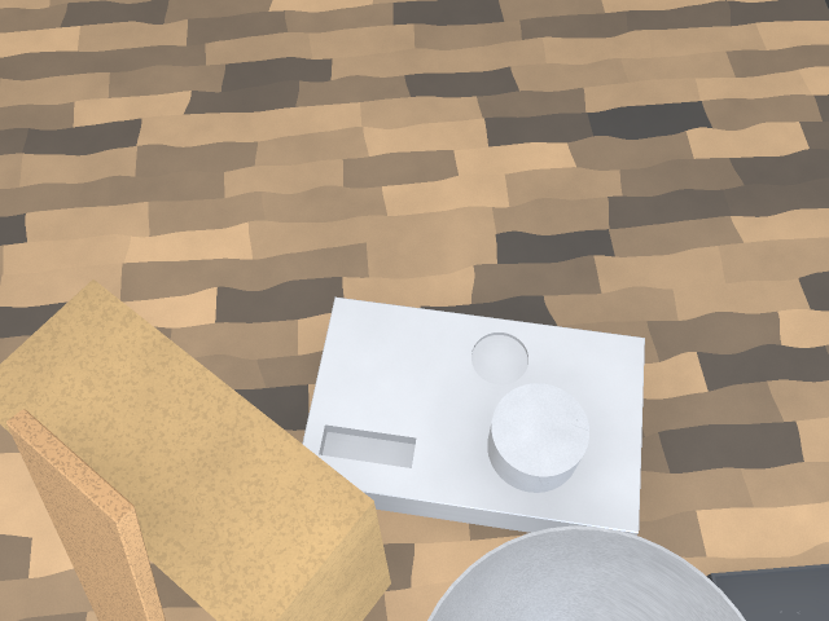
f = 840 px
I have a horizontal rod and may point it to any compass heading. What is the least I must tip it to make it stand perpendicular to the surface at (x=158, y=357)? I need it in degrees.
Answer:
90
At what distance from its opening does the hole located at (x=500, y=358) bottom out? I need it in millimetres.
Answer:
3
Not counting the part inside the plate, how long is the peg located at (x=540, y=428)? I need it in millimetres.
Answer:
29
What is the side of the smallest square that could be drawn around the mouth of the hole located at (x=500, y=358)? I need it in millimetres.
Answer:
31
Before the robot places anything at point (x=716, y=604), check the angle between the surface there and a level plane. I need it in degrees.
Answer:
80
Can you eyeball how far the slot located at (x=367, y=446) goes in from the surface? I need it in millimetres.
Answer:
11
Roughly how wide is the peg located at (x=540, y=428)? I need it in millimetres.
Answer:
47
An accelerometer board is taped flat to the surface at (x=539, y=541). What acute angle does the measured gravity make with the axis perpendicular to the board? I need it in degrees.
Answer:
79
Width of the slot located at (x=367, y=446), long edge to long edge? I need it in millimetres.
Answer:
16
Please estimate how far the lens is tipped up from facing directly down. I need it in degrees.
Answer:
27
